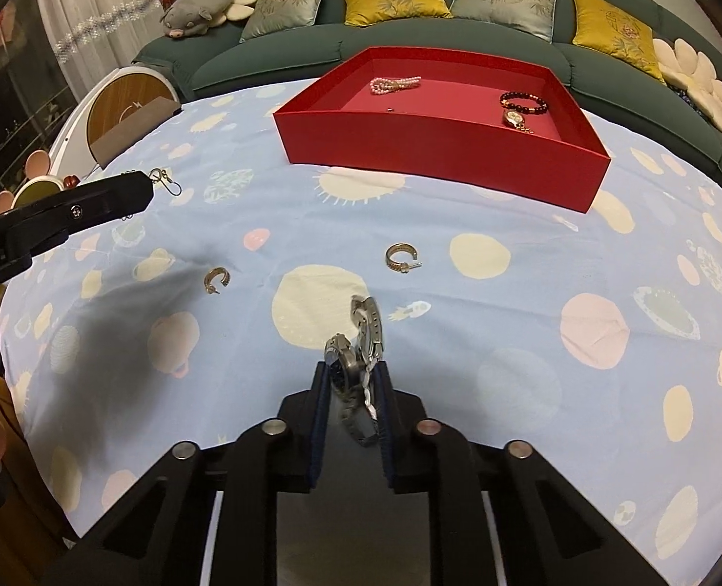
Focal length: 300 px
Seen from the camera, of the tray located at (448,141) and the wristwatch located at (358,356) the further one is the tray.
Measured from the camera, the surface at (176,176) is 10 inches away.
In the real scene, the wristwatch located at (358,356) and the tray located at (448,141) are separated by 6 inches, point to point.
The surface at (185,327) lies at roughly 6 inches from the camera.
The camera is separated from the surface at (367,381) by 5 inches.
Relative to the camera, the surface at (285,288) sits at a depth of 6 inches.
